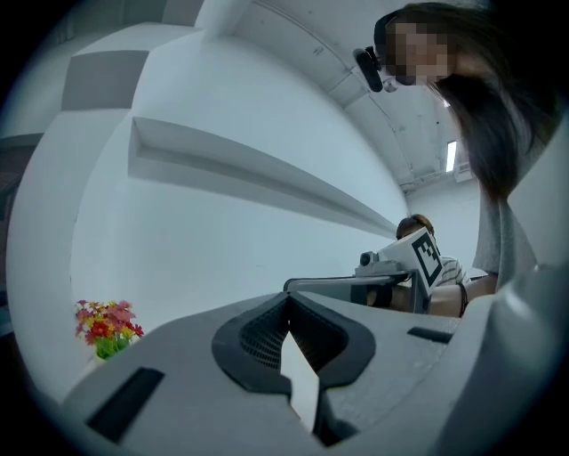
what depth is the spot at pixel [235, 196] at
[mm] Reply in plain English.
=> The depth of the spot at pixel [235, 196] is 571 mm.
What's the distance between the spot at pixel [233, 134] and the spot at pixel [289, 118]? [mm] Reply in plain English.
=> The distance separating the spot at pixel [233, 134] and the spot at pixel [289, 118] is roughly 421 mm.
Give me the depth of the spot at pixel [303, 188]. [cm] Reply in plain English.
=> The spot at pixel [303, 188] sits 79.2 cm from the camera.
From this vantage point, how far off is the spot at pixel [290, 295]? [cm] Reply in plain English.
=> From the lens, the spot at pixel [290, 295] is about 10.1 cm away.
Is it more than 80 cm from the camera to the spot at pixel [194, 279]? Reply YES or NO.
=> NO
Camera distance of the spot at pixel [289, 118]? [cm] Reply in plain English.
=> The distance from the camera to the spot at pixel [289, 118] is 66.3 cm.
